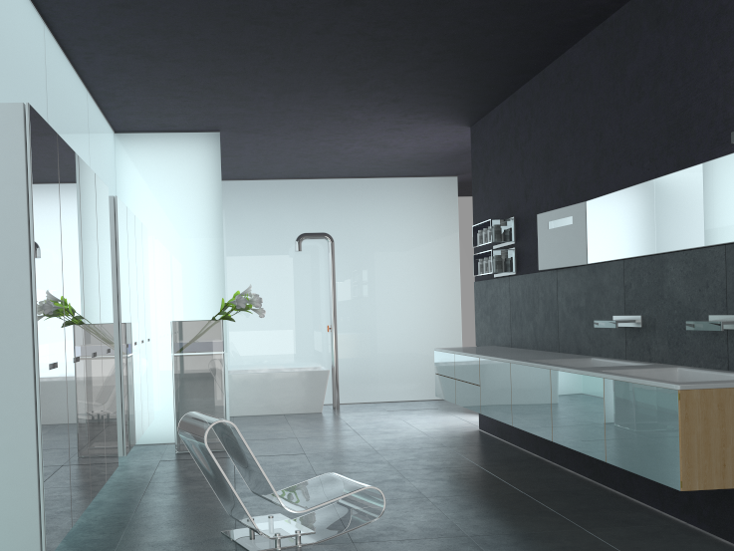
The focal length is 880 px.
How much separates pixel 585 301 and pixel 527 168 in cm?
199

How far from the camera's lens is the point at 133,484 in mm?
7931

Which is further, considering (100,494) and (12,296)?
(100,494)

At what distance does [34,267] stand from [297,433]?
7292 mm

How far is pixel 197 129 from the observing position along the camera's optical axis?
10642mm

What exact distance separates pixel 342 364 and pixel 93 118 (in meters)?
6.97

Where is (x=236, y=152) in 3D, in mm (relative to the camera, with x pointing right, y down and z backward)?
(-1811, -1692, -12275)

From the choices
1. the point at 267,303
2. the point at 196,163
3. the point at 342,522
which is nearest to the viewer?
the point at 342,522

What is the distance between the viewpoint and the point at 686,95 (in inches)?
239

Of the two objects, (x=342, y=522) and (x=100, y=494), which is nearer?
(x=342, y=522)

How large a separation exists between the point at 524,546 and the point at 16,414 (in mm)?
3222

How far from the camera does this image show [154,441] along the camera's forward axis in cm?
1049

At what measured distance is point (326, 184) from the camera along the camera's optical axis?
14838 millimetres

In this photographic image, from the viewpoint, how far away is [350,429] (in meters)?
11.4

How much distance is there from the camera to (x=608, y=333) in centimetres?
726

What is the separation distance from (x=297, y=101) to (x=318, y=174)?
500cm

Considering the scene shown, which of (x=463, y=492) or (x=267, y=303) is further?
(x=267, y=303)

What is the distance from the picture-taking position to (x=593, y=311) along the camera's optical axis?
7.56m

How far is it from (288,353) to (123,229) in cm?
703

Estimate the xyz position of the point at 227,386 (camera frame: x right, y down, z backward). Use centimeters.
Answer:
(-170, 135, -1066)

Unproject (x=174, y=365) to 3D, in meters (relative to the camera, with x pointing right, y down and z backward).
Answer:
(-2.16, 1.01, -9.80)

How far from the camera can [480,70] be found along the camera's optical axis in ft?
28.3

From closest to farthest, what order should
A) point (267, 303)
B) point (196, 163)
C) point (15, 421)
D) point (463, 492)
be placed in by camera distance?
1. point (15, 421)
2. point (463, 492)
3. point (196, 163)
4. point (267, 303)
